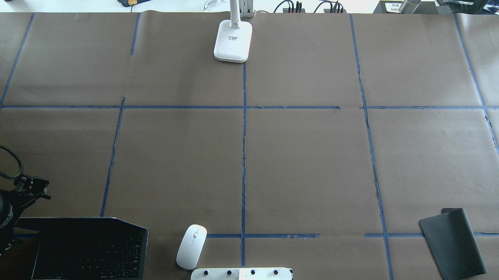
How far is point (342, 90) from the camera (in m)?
0.927
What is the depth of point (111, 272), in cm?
70.8
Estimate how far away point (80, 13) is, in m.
1.032
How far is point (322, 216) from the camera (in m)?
0.774
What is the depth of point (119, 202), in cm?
78.7
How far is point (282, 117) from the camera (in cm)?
88.8
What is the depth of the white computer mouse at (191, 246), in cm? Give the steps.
Physical size ≈ 11.6 cm
Opposite edges: (183, 268), (199, 225)
Size in the image = √((199 − 183)² + (268 − 225)²) = 46 px
Focal length ≈ 270 px
Distance = focal length × physical size ÷ size in the image = 270 × 11.6 ÷ 46 = 68.1 cm
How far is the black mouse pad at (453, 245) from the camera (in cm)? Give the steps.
Physical size ≈ 12.6 cm
Opposite edges: (432, 254), (474, 236)
Size in the image = √((474 − 432)² + (254 − 236)²) = 46 px
Distance = focal length × physical size ÷ size in the image = 270 × 12.6 ÷ 46 = 74.0 cm
